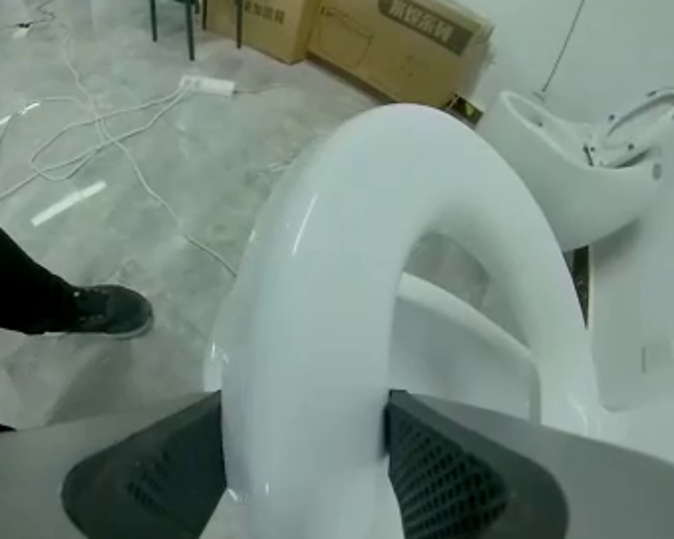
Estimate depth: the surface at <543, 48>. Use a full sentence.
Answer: The surface at <543, 48> sits 118.1 centimetres from the camera.
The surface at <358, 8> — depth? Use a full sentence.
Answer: The distance from the camera to the surface at <358, 8> comes out to 110.8 centimetres.
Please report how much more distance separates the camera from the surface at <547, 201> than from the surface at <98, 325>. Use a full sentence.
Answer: From the camera, the surface at <547, 201> is more distant than the surface at <98, 325> by 40.1 centimetres.
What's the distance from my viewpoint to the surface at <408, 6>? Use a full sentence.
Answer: Relative to the camera, the surface at <408, 6> sits at a depth of 100.7 centimetres.
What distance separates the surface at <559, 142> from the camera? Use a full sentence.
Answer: The camera depth at the surface at <559, 142> is 102.1 centimetres.
